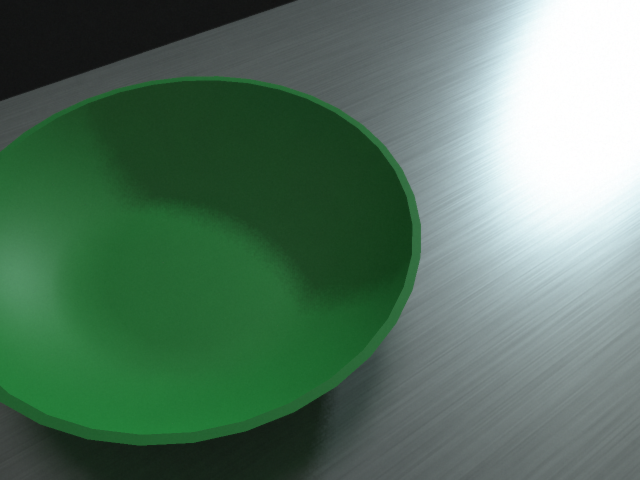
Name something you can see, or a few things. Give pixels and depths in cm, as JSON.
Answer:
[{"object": "bowl", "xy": [195, 259], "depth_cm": 24.3}]

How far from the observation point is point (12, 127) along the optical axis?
11.64 inches

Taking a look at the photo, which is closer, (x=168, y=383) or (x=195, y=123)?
(x=168, y=383)

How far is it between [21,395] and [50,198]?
94mm

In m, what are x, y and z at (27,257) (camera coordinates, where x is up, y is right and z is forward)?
(-0.006, -0.108, 0.230)

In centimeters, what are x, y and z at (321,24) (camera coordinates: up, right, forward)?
(12.4, 0.1, 35.9)

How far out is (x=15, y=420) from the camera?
0.20m

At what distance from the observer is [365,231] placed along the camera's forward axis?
0.783 feet

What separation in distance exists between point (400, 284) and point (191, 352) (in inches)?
3.01

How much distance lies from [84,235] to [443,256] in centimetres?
14.4

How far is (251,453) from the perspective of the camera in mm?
199

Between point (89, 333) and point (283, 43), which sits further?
point (283, 43)

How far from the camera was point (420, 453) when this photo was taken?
0.20m

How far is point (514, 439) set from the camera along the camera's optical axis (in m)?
0.20

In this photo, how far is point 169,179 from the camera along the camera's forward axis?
268 millimetres

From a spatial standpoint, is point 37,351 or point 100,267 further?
point 100,267

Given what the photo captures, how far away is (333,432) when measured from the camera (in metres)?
0.20

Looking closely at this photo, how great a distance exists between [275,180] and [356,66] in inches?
4.04
